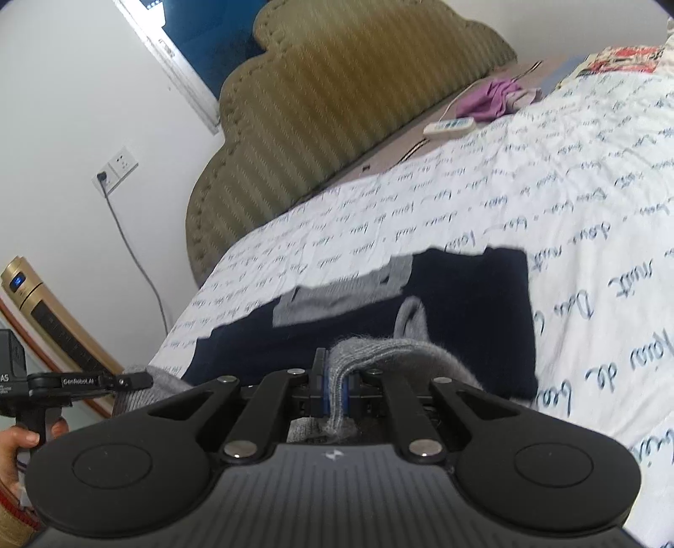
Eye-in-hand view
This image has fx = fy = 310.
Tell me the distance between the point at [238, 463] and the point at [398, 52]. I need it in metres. around 1.491 metres
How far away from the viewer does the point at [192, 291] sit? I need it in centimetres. around 105.3 centimetres
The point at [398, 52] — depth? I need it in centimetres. around 108.7 centimetres
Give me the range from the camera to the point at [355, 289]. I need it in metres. around 0.370 metres
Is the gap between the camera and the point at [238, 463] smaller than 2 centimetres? no
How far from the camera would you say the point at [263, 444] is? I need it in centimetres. around 5.8 centimetres
